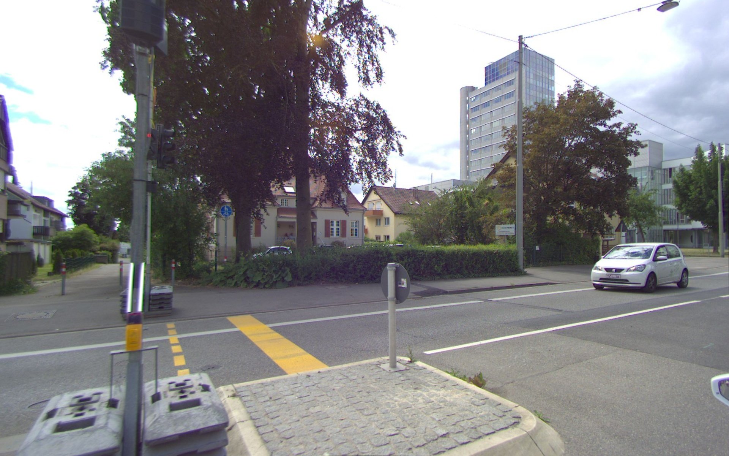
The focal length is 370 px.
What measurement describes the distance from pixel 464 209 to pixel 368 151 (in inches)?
474

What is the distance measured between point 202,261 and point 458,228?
24014mm

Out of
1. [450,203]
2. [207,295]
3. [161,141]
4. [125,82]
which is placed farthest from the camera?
[450,203]

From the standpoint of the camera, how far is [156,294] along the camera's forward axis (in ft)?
26.0

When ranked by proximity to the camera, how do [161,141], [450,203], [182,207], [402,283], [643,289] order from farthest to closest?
1. [450,203]
2. [182,207]
3. [643,289]
4. [161,141]
5. [402,283]

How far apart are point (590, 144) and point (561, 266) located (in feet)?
20.5

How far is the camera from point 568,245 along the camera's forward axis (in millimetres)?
23358

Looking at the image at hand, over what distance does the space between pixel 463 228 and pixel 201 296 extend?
25587mm

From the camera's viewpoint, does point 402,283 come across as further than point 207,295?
No

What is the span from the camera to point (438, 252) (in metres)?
14.3

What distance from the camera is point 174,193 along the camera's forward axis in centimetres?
1503

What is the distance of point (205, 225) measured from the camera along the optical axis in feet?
51.1

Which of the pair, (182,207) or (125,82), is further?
(182,207)

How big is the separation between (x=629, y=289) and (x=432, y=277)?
6024mm

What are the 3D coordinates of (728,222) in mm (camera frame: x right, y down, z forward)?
(40852, -890, 42314)

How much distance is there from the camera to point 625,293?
1008 centimetres

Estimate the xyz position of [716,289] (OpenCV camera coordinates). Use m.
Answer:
(10.18, 1.65, 10.90)

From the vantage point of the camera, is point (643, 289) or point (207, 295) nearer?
point (207, 295)

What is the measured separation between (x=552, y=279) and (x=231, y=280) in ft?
38.9

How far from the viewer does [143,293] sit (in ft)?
25.8

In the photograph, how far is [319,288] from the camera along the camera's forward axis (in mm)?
11074

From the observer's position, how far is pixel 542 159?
2196cm

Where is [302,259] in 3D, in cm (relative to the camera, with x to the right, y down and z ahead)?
(-222, 94, 1274)
